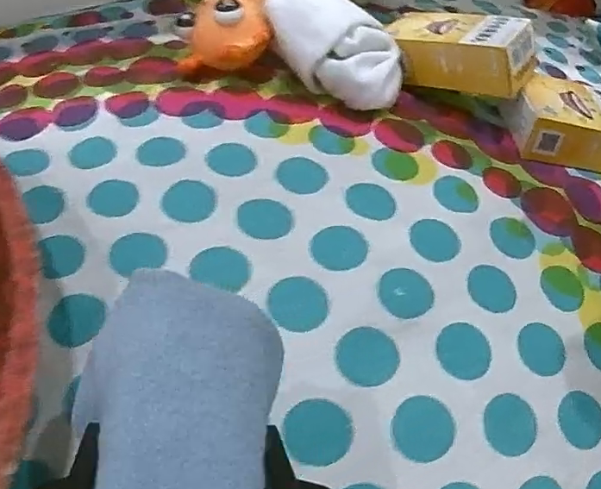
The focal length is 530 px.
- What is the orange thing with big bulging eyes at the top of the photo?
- A toy
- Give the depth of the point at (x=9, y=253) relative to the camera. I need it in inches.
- 6.1 in
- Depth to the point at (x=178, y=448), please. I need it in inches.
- 3.3 in
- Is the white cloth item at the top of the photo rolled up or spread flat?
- It is rolled up.
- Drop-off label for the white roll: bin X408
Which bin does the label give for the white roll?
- Bin X408
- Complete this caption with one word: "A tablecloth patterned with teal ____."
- Dots
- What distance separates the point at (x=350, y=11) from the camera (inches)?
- 10.2 in
